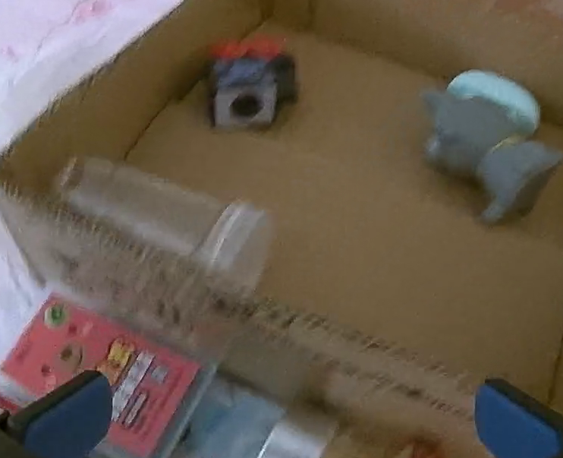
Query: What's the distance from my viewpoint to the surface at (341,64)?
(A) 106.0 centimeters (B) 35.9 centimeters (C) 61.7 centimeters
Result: B
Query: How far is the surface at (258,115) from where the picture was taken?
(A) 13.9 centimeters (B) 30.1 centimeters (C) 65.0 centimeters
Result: B
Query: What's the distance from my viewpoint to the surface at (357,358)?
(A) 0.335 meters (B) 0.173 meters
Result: B
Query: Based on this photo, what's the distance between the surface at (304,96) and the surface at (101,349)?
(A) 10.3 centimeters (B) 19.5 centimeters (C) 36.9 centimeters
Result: B
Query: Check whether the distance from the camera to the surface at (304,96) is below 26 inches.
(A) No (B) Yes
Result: B
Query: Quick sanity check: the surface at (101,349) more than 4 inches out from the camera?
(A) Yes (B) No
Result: A
